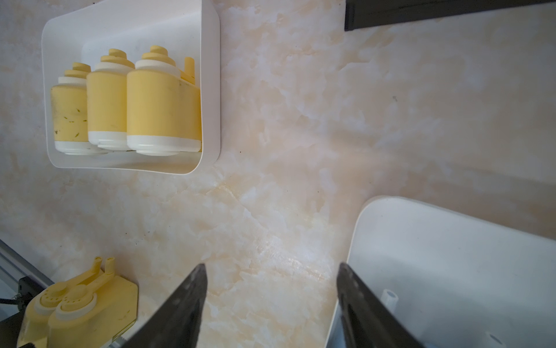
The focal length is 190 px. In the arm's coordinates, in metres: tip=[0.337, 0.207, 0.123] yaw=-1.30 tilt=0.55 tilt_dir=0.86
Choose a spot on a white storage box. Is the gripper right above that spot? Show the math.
White storage box: pixel (128, 25)
Going straight down, the gripper lands at: (308, 219)
Gap right in the image ~ -0.246 m
Gap up in the image ~ 0.226 m
Image right, in the arm's axes = (cos(yaw), sin(yaw)) = (cos(-1.30), sin(-1.30)) = (0.267, -0.964)
Image up, in the arm's axes = (-sin(yaw), cos(yaw)) = (0.964, 0.267)
Move = gap right * image right + gap up * image up = -0.246 * (0.267, -0.964) + 0.226 * (0.964, 0.267) = (0.152, 0.297) m
Target = tip + move = (0.337, 0.207) + (0.152, 0.297) = (0.489, 0.504) m
Length of the move = sqrt(0.152**2 + 0.297**2) = 0.334 m
Lined up (within 0.02 m)? 0.334 >= 0.02, so no
